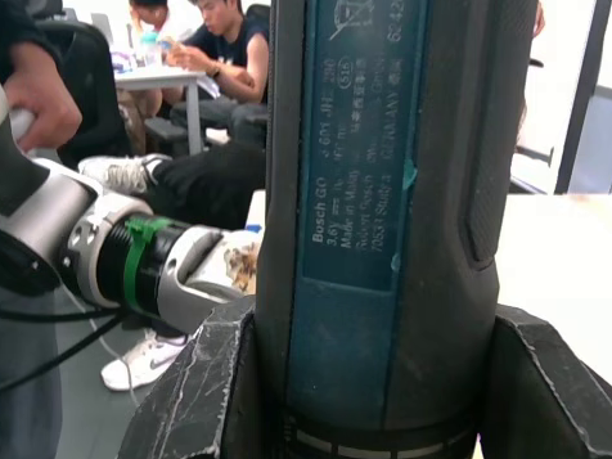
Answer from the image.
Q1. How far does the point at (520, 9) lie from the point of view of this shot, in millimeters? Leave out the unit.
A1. 61

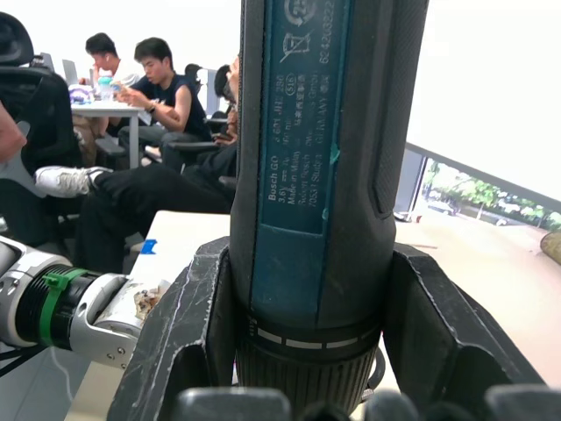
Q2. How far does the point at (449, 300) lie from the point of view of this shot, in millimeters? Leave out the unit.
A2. 63

